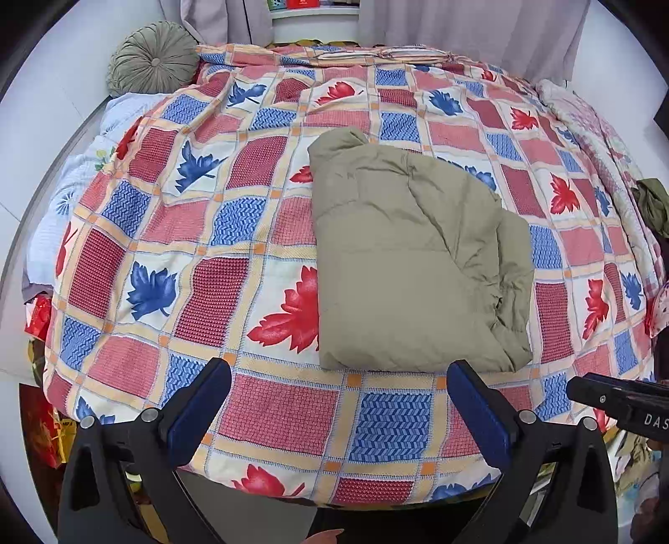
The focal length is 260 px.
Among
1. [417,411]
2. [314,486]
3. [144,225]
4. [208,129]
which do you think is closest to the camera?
[314,486]

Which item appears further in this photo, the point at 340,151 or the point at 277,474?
the point at 340,151

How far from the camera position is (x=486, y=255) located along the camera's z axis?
0.933 ft

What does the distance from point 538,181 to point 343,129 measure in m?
0.51

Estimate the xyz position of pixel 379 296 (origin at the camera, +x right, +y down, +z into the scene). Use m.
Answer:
(0.044, 0.011, 0.265)

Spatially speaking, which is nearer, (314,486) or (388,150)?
(314,486)

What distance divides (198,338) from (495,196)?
1.497 ft

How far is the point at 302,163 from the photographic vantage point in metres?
0.46

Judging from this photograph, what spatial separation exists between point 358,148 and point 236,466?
1.536 feet

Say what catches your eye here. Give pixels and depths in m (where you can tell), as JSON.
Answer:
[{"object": "olive-khaki padded garment", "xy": [414, 260], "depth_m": 0.272}, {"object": "round grey-green cushion", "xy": [155, 59]}, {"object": "dark green cloth", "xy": [654, 205]}]

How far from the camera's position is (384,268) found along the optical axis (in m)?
0.27

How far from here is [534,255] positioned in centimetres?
38.9

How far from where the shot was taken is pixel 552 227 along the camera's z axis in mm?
417

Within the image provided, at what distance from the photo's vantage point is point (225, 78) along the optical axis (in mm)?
496

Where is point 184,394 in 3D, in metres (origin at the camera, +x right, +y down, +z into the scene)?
(-0.059, 0.042, 0.082)

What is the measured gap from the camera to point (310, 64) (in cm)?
58.0

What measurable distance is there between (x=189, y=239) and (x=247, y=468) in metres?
0.38

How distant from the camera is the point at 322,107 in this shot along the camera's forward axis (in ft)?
1.64
